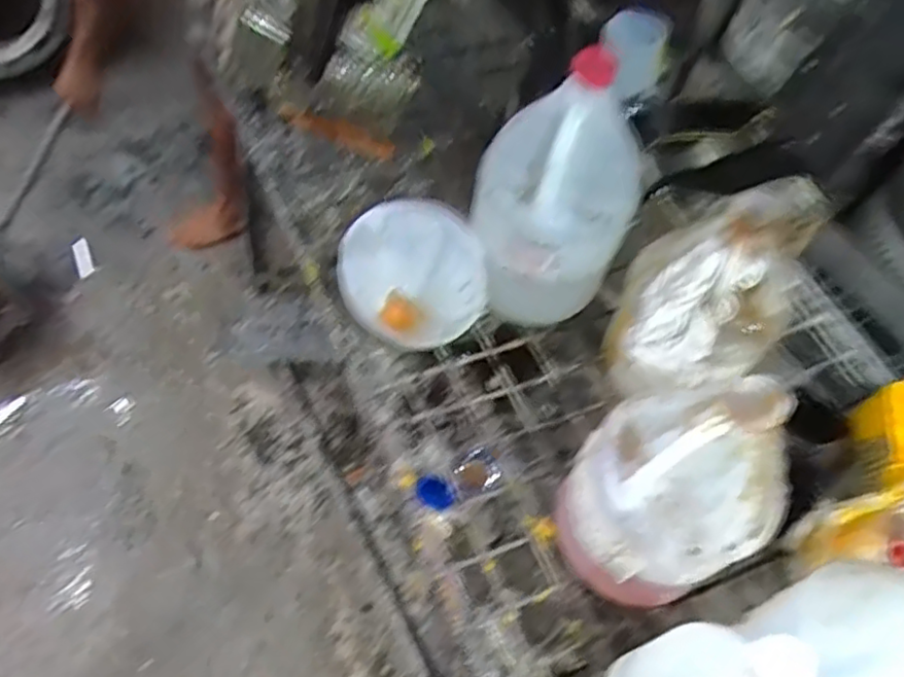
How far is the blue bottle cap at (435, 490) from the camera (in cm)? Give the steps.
Edge pixels: (415, 493), (454, 493)
Actual size ≈ 4.1 cm
Apparent size = 454 - 415 = 39 px
Focal length ≈ 660 px
Distance from the camera = focal length * actual size / apparent size = 660 * 4.1 / 39 = 69.4 cm
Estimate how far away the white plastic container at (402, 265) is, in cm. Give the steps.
Edge pixels: (412, 198), (412, 351)
Actual size ≈ 17.7 cm
Apparent size = 351 - 198 = 153 px
Distance from the camera = focal length * actual size / apparent size = 660 * 17.7 / 153 = 76.4 cm
